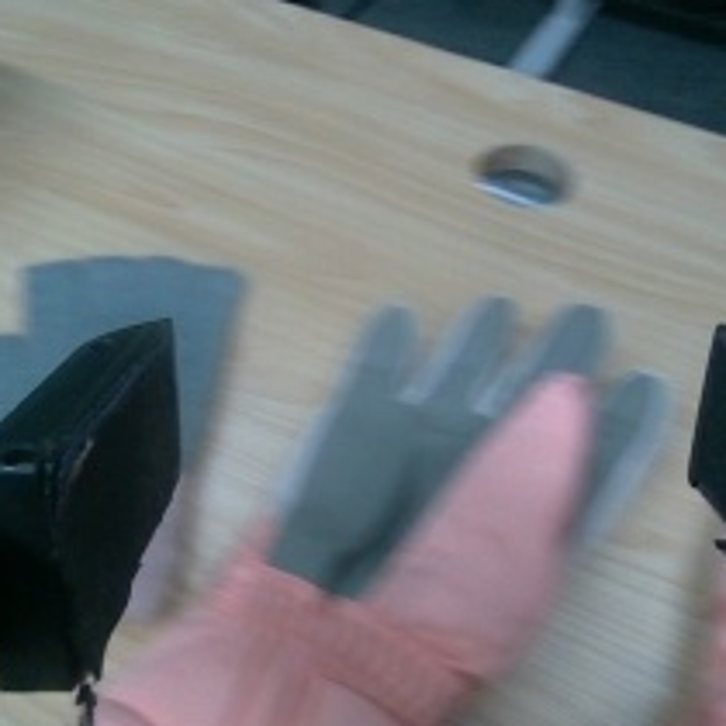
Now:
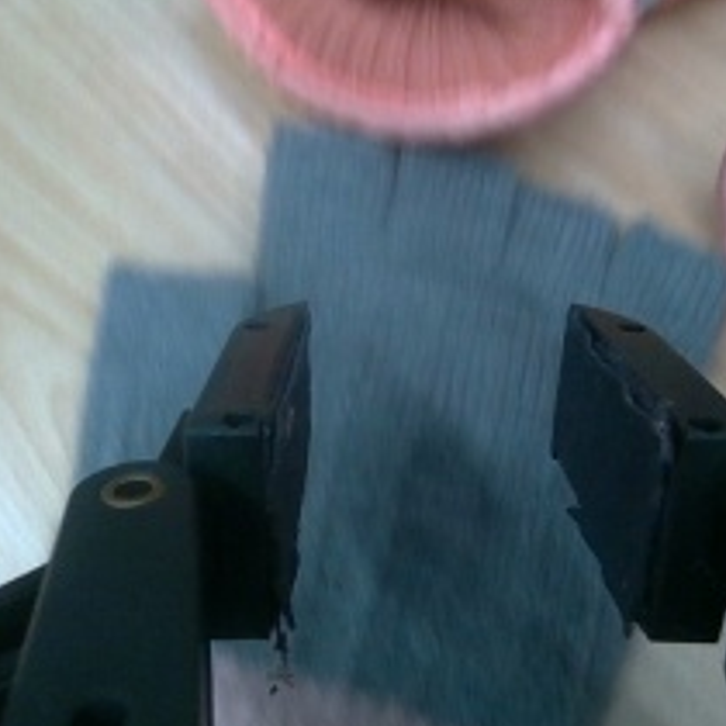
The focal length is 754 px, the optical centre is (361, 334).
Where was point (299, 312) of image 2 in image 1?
on the gripper
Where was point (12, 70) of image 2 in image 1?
out of view
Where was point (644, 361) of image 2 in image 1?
on the gripper
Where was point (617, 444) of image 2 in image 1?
on the gripper
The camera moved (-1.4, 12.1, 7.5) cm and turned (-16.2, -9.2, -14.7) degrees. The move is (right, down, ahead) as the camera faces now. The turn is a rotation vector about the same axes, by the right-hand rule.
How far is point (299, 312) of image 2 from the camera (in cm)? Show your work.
Same point in image 1: it moves with the camera, so can't triangulate
Depth by eye ≈ 10.0 cm
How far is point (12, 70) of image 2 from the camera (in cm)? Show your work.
Same point in image 1: out of view, so can't triangulate
Depth by eye ≈ 16.8 cm
